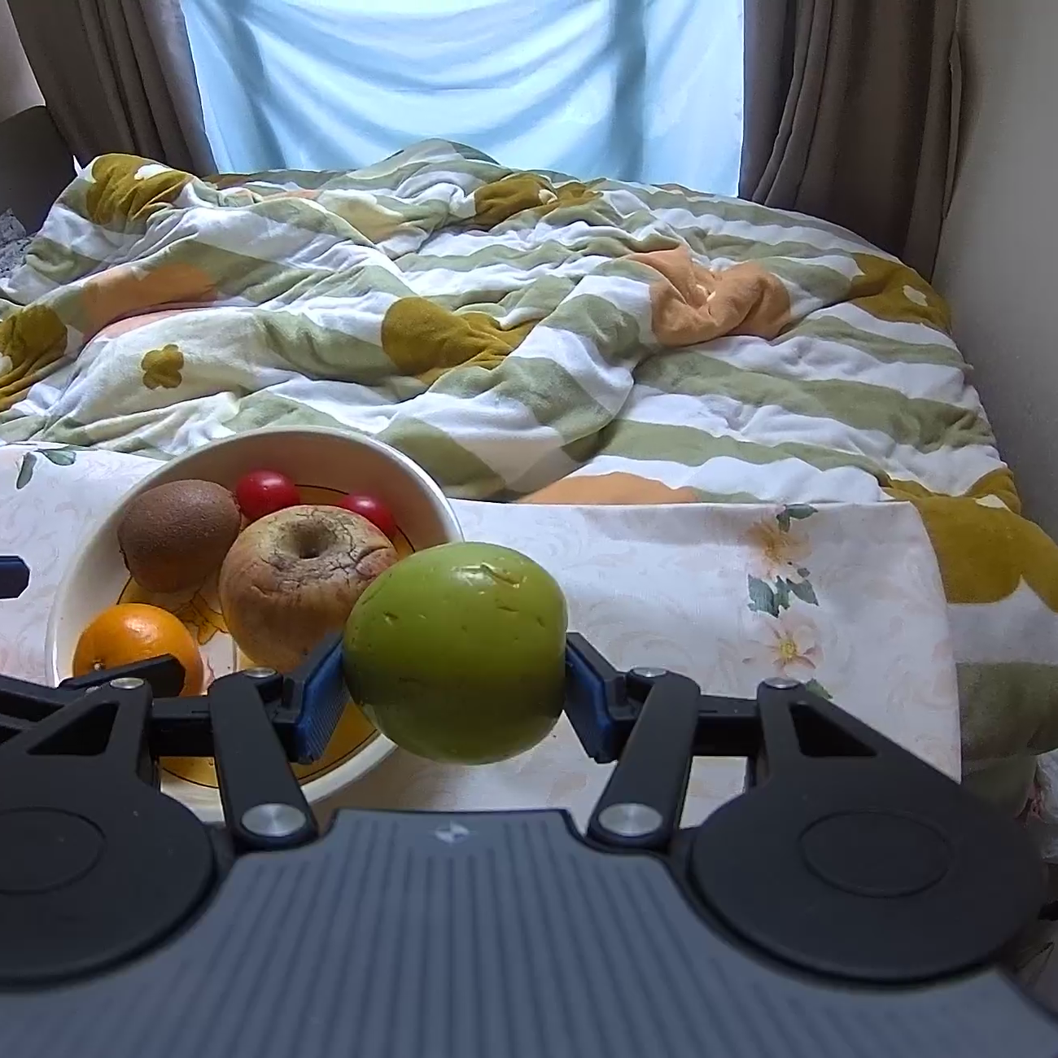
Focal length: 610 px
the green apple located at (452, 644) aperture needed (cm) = 4
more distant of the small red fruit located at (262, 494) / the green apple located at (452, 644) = small red fruit
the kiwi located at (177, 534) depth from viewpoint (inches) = 10
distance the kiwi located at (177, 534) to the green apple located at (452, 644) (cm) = 20
